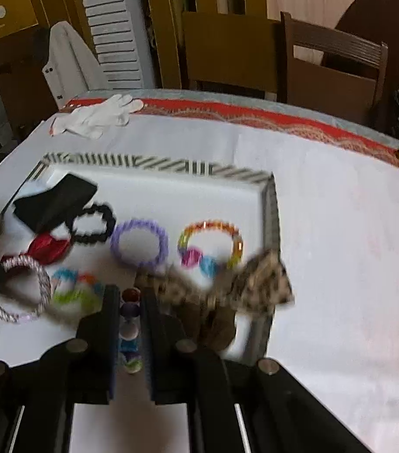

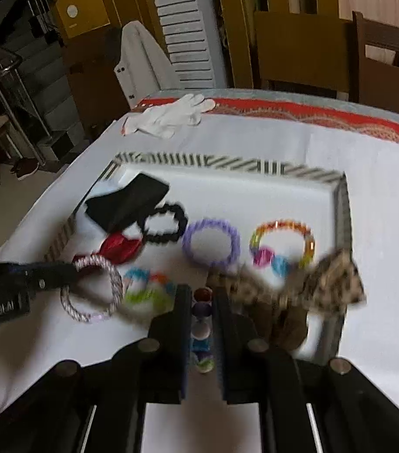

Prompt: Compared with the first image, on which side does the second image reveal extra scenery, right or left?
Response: left

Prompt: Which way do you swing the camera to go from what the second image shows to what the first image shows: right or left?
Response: right

